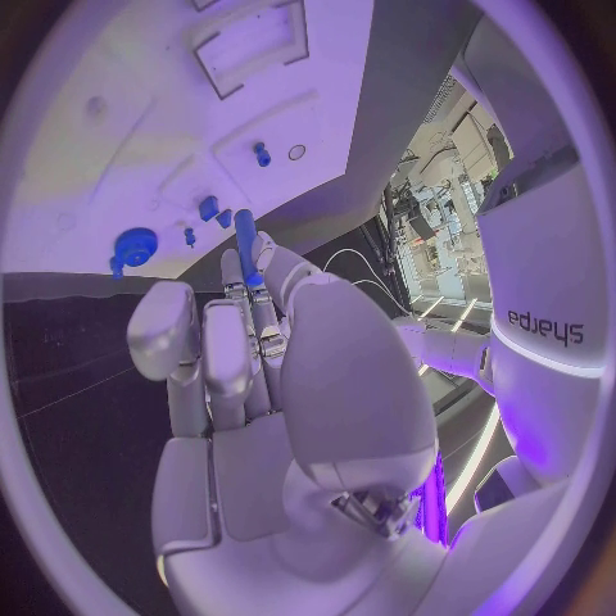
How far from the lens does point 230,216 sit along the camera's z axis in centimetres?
22.1

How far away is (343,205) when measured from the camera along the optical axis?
408 mm

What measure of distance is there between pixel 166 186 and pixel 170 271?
0.20 meters

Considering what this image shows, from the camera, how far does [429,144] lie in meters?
1.43

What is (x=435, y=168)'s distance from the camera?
165.5cm

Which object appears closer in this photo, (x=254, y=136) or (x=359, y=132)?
(x=254, y=136)

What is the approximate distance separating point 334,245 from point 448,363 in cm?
54.0

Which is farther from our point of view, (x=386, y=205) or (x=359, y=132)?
(x=386, y=205)

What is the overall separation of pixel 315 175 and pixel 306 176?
0.053 feet

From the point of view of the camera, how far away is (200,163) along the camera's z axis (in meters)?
0.13

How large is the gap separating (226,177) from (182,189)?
0.05m

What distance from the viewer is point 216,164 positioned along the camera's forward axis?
143 millimetres

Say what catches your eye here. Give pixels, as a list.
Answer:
- blue peg [244, 243]

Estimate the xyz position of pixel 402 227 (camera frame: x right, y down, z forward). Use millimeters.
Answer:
(1849, -1176, 2766)

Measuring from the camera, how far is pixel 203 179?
14.9 centimetres

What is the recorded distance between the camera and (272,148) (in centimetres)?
15.8

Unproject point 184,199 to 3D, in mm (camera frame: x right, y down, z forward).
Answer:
(-136, -100, 158)

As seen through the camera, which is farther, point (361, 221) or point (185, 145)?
point (361, 221)
